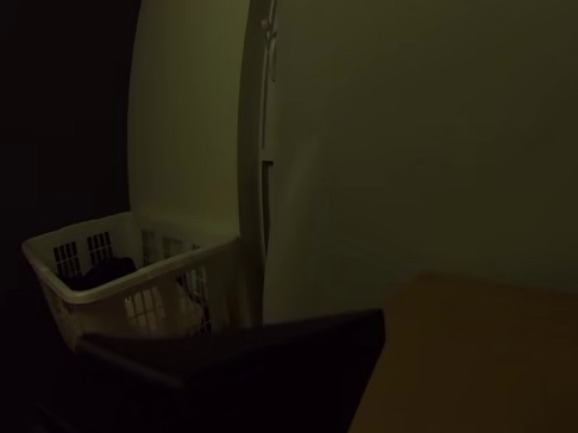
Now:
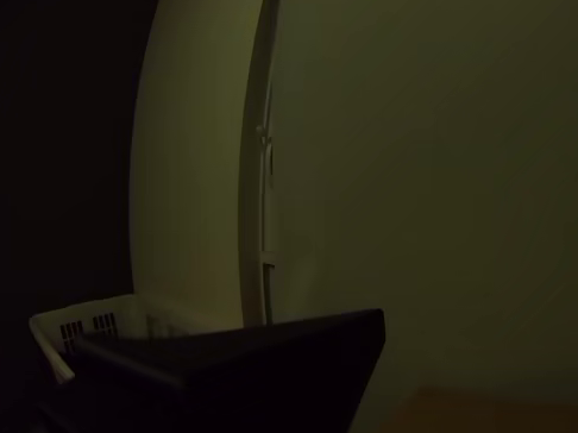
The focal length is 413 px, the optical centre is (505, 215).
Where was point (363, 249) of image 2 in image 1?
[366, 132]
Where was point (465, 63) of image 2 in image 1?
out of view
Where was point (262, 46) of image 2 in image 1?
out of view
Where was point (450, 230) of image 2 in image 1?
[457, 108]
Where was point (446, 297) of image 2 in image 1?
[451, 180]
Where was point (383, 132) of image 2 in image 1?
[392, 16]
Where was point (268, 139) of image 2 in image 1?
[272, 35]
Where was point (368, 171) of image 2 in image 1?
[374, 54]
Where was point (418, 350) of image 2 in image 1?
[419, 239]
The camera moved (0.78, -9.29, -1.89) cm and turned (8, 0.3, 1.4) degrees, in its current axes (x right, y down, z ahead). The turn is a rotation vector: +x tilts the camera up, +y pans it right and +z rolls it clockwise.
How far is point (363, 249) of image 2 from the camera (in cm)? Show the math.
Same point in image 1: (366, 132)
Lens distortion: too large to triangulate
Depth ≈ 63.9 cm
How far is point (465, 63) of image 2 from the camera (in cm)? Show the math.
Same point in image 1: out of view, so can't triangulate
Depth ≈ 60.3 cm
